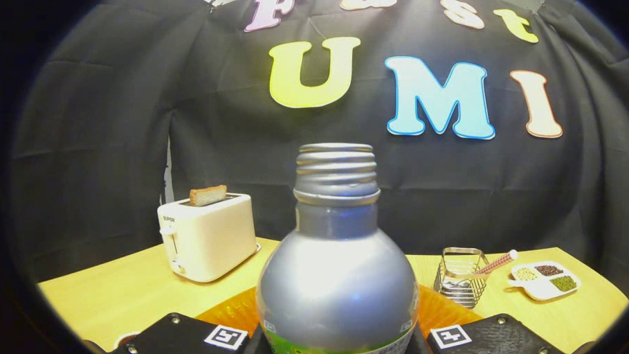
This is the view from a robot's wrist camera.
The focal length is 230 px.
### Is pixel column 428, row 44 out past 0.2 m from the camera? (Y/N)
Y

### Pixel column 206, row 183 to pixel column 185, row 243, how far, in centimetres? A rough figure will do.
50 cm

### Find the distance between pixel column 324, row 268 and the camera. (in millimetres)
68 mm

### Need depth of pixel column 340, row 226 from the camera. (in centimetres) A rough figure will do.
7 cm

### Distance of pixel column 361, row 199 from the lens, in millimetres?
73 mm

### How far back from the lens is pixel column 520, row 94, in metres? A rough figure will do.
0.46 m

